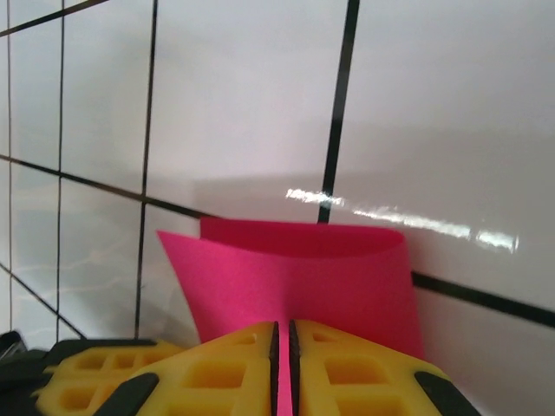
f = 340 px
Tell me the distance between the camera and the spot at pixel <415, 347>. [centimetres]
9.0

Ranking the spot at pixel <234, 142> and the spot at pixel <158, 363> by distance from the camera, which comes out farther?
spot at pixel <234, 142>

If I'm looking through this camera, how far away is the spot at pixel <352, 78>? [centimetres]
9.9

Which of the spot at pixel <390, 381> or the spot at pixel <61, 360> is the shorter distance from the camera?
spot at pixel <390, 381>

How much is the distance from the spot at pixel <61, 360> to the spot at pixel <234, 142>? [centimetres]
10.6

